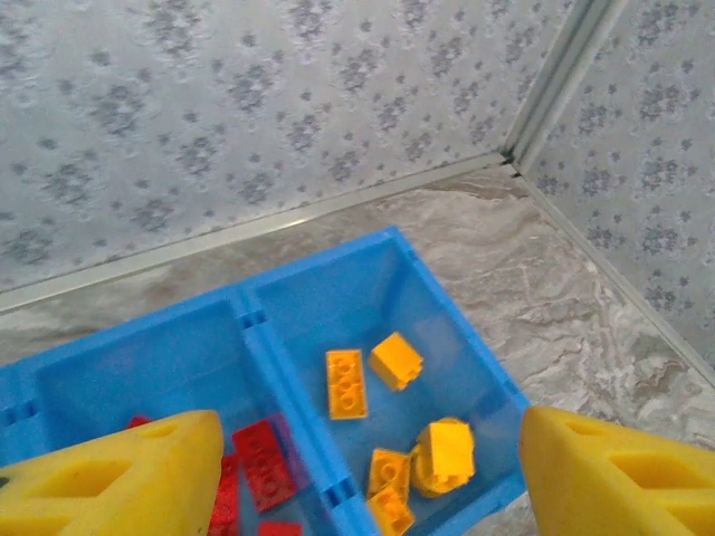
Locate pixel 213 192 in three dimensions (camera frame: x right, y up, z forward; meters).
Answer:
(-0.165, 0.084, 0.484)

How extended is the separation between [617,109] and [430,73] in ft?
0.85

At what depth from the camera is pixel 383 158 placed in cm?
58.3

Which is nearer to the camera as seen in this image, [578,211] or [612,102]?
[612,102]

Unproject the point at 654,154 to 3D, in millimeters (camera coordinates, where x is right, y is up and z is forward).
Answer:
(364, 143, 542)

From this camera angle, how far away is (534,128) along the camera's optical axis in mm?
665

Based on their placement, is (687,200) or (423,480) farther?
(687,200)

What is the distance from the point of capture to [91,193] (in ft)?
1.34

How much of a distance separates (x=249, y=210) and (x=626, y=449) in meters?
0.51

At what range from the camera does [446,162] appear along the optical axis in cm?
66.4

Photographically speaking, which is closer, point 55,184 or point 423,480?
point 423,480

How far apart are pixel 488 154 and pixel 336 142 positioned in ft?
0.96

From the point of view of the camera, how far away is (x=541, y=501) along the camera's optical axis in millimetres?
83

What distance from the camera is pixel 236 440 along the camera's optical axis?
1.187 ft

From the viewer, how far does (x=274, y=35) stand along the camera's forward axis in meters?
0.38

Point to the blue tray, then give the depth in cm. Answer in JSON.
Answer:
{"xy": [368, 302], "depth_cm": 46.6}

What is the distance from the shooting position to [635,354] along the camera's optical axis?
49.7 centimetres

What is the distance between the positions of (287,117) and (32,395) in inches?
12.87
